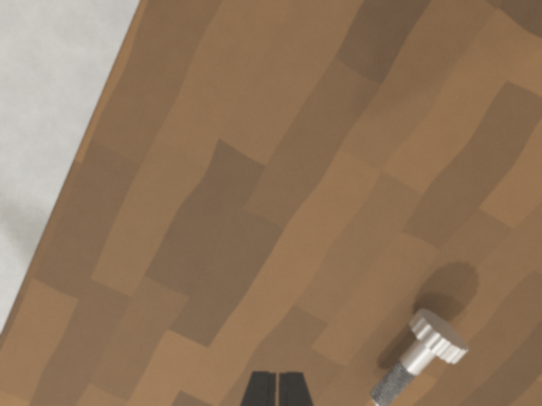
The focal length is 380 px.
distance from camera to the bolt at (419, 354): 26.0 centimeters.
distance from camera to point (505, 380): 29.9 centimeters.
distance from camera to point (517, 80): 22.5 centimeters.
distance from camera to point (8, 81): 111.2 centimeters.
distance from camera to point (109, 170): 24.3 centimeters.
distance from camera to point (443, 66): 22.2 centimeters.
point (158, 141) camera range: 23.6 centimeters.
